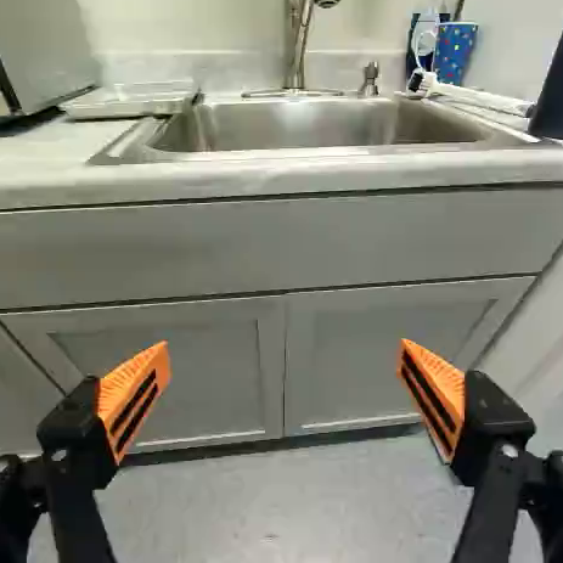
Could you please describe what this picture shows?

A gripper with two orange fingers is held in front of grey cabinets beneath a light countertop with a metal sink and several items around it.

Kindly provide the distance between the blue dotted cup at 455,52 and the faucet at 300,34. [m]

~0.351 m

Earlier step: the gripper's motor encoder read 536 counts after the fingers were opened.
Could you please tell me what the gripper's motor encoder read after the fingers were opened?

The motor encoder read 536 counts.

How wide do my fingers need to spread to hold the blue dotted cup at 455,52 (m)?

~0.082 m

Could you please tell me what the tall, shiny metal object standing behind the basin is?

A faucet

